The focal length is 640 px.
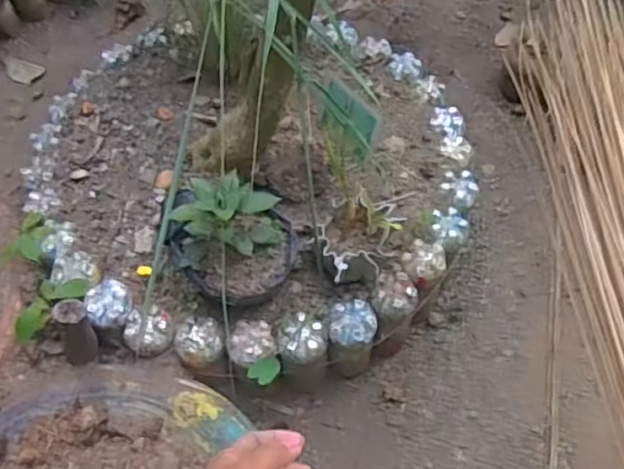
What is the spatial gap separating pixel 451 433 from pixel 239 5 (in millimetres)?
897

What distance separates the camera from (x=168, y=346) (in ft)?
3.687

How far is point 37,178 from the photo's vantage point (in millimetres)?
1299

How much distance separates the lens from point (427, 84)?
1.429 m

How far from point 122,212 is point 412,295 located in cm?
59.2

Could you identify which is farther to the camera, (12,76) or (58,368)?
(12,76)

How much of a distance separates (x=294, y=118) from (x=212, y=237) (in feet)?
1.224

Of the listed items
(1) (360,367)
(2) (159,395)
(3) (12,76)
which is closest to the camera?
(2) (159,395)

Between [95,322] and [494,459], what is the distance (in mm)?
770

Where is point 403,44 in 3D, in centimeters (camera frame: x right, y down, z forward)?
(25.7, -53.4, 178.7)

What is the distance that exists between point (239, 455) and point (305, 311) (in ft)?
2.268

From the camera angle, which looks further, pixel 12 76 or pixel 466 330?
pixel 12 76

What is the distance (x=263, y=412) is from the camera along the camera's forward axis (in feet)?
3.976

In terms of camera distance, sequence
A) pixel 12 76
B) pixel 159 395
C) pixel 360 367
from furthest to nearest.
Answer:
pixel 12 76
pixel 360 367
pixel 159 395

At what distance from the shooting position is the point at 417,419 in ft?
4.066

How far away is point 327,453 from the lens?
119.8 centimetres

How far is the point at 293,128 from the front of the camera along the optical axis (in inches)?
52.34

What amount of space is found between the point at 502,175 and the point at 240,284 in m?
0.798

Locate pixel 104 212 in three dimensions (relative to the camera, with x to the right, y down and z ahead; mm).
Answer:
(-414, -45, 1268)

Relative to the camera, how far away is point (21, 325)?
1151mm

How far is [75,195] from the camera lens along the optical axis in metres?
1.282

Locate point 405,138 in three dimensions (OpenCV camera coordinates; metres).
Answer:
(0.198, -0.204, 1.354)

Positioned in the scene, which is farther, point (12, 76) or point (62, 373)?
point (12, 76)
